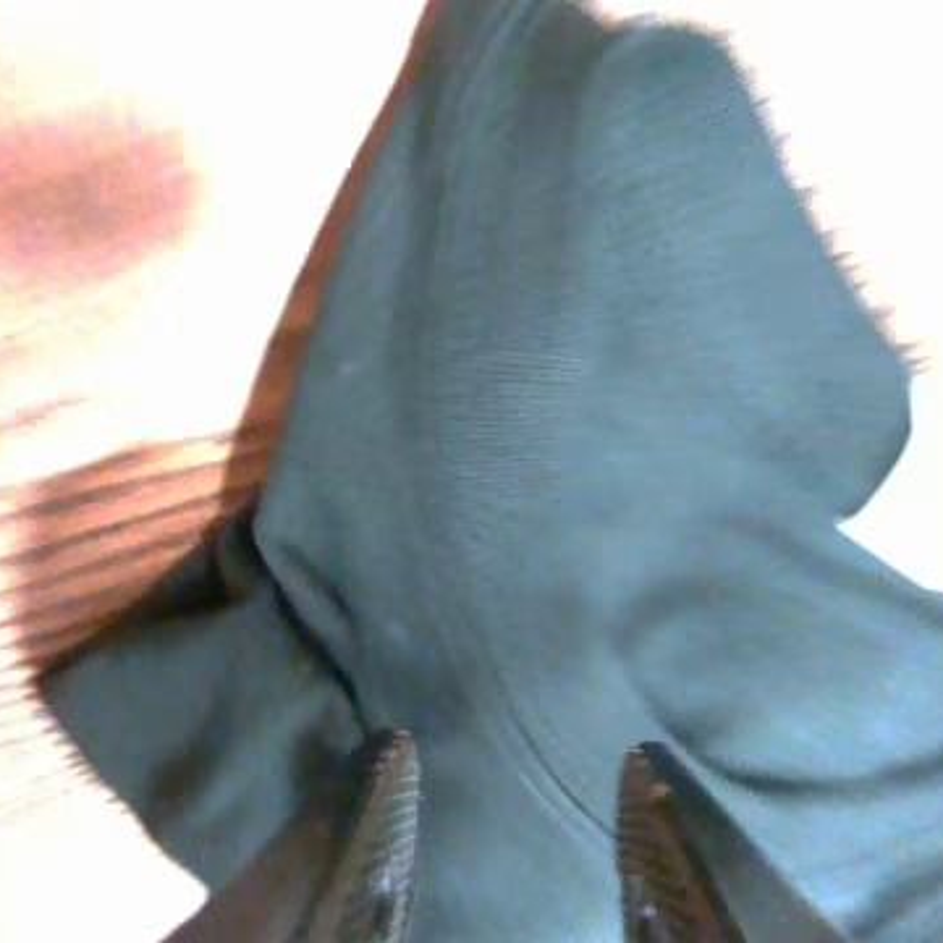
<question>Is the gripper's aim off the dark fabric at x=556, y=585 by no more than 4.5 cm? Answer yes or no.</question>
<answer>Yes</answer>
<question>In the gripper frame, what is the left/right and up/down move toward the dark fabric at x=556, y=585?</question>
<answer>Right: 0.8 cm and down: 2.2 cm</answer>
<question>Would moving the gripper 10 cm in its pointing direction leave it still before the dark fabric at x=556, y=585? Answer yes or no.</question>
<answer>No</answer>
